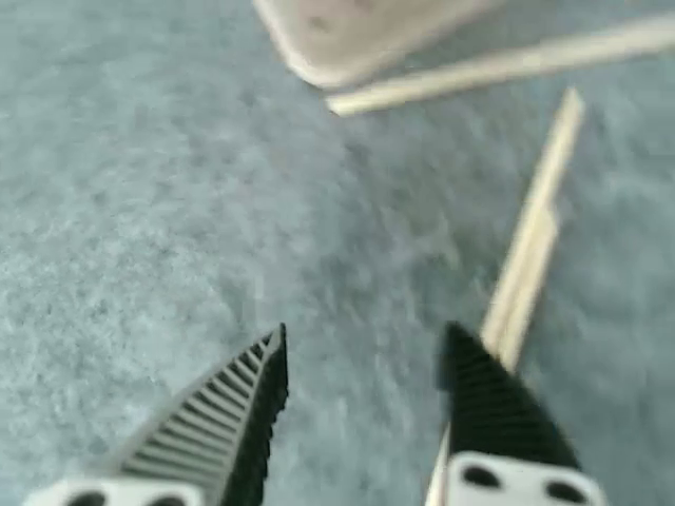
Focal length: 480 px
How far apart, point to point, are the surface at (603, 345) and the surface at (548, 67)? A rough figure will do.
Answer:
Approximately 0.09 m.
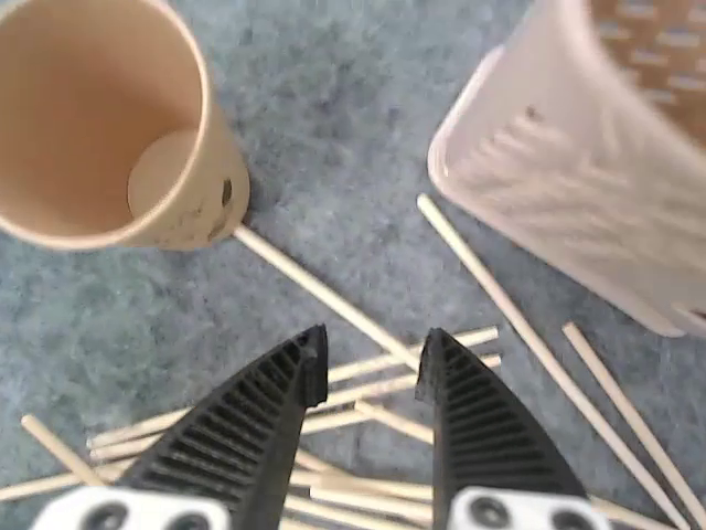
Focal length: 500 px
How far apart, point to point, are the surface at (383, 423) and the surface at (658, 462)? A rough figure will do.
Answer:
Approximately 0.13 m.
